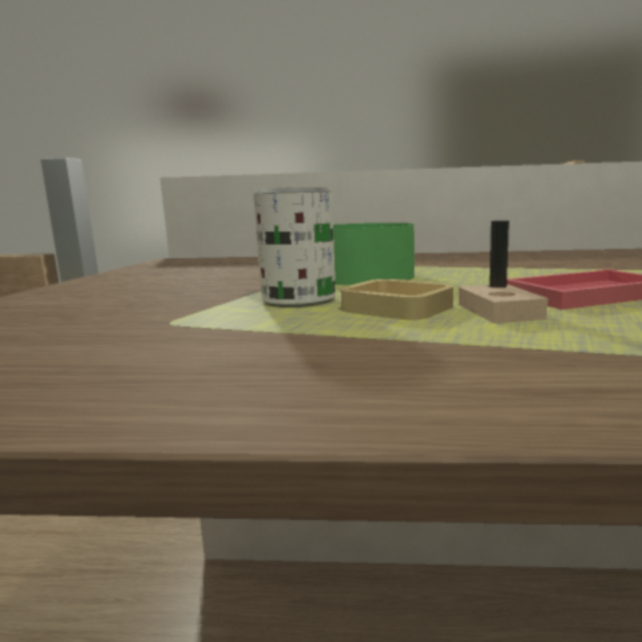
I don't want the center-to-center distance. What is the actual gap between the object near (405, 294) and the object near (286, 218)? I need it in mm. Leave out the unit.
25
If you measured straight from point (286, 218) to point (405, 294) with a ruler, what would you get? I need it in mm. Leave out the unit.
133
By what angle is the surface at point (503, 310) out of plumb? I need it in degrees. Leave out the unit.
0
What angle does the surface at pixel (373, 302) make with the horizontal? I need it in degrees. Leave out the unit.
90
